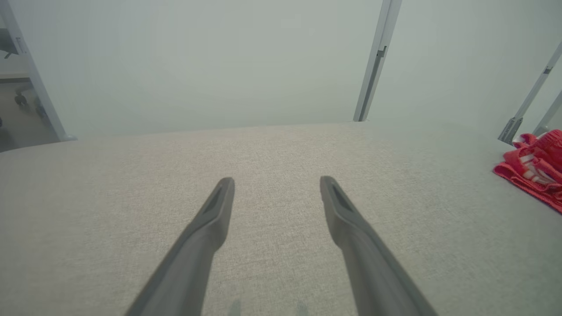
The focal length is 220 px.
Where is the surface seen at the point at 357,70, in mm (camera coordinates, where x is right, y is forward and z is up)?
(261, 715, 275)

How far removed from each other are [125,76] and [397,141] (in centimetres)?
66.5

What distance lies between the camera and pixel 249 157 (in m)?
0.311

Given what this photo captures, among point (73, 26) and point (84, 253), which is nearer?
point (84, 253)

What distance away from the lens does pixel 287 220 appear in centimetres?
21.7

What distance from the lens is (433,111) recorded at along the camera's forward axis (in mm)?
874

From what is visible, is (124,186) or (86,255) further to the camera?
(124,186)

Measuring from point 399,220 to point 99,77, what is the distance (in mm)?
719

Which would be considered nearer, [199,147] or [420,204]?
[420,204]

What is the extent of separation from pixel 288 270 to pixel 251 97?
575 millimetres

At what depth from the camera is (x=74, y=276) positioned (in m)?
0.161

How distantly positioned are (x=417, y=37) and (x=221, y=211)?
877 millimetres

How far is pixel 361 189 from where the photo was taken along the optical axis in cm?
26.2

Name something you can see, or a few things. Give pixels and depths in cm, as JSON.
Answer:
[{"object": "slim grey post", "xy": [374, 66], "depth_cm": 71.6}]

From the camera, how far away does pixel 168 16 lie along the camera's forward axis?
507mm

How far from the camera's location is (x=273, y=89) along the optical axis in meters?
0.678

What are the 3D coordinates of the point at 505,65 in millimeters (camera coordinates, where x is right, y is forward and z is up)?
(902, 809, 350)

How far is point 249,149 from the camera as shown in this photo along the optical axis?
33.1 cm
